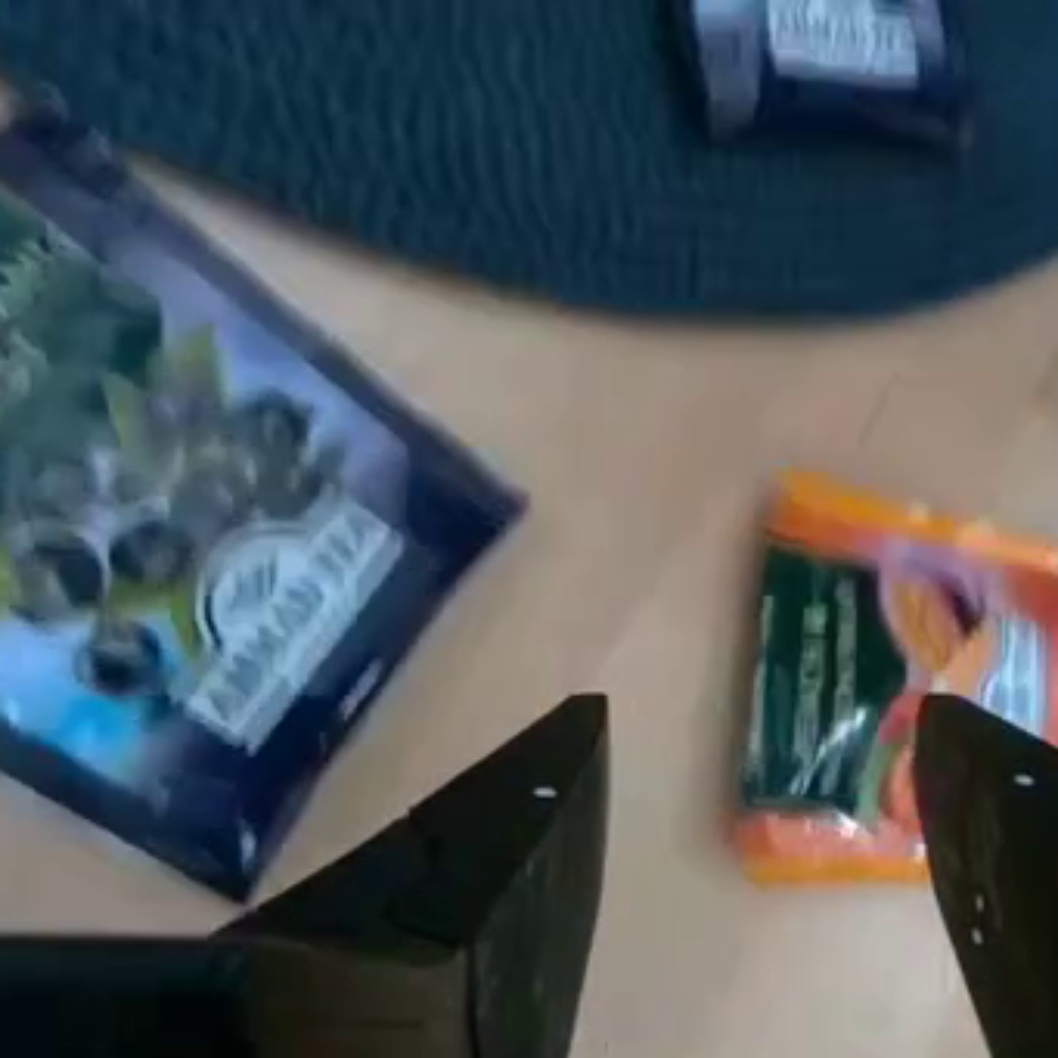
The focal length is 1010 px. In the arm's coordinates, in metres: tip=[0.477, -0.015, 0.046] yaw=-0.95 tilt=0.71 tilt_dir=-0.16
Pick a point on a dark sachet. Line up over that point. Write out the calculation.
Dark sachet: at (57, 497)
Where the gripper would land: (576, 733)
Offset right in the picture: about -0.068 m
Offset up in the picture: about 0.029 m
Picture right, in the arm's axes = (cos(yaw), sin(yaw)) = (cos(-0.95), sin(-0.95)) = (0.582, -0.813)
Picture up, in the arm's axes = (-sin(yaw), cos(yaw)) = (0.813, 0.582)
Move = offset right * picture right + offset up * picture up = -0.068 * (0.582, -0.813) + 0.029 * (0.813, 0.582) = (-0.016, 0.072) m
Target = tip + move = (0.477, -0.015) + (-0.016, 0.072) = (0.461, 0.057) m
Length of the move = sqrt((-0.016)^2 + 0.072^2) = 0.074 m
Lined up to begin with (within 0.02 m)? 0.074 >= 0.02, so no
